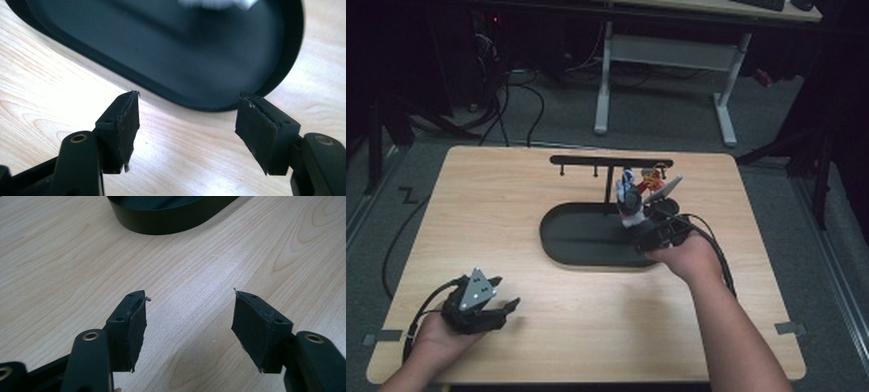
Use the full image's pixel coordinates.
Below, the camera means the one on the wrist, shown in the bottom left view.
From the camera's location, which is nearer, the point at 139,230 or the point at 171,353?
the point at 171,353

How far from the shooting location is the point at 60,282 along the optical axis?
0.185m

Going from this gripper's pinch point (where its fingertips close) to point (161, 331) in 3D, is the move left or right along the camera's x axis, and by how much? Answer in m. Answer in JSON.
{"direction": "left", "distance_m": 0.019}

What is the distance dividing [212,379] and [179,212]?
158mm

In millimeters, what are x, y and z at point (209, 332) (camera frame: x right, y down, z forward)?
(28, 30, 133)

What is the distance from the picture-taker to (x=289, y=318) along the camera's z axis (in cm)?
12.9

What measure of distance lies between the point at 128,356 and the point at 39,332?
12.9cm

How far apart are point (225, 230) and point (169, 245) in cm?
6.4

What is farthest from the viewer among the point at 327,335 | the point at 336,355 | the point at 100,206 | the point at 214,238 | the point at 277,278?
the point at 100,206

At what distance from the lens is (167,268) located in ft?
0.573

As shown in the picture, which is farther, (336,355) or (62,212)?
(62,212)

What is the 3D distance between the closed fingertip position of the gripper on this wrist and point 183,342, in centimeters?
3.6

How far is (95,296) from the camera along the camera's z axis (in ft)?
0.555

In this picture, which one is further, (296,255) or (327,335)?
(296,255)

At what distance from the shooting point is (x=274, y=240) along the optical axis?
173mm

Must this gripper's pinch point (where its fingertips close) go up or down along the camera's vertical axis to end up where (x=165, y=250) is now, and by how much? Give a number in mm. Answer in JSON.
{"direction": "up", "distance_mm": 53}

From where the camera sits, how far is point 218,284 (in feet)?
0.510

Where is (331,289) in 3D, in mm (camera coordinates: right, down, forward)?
(124, -3, 137)

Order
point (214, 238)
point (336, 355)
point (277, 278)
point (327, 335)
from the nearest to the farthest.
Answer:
point (336, 355) < point (327, 335) < point (277, 278) < point (214, 238)

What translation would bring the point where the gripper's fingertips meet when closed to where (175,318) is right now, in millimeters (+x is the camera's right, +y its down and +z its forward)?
(-8, 14, 31)

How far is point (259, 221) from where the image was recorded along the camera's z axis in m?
0.192

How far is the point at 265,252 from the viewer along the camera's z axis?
167 millimetres

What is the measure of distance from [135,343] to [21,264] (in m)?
0.219

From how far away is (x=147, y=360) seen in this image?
12.9 centimetres

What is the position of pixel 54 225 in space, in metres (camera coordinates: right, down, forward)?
(-0.168, -0.098, 0.250)

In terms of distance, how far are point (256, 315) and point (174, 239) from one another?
14.2 centimetres

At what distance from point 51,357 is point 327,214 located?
29.2cm
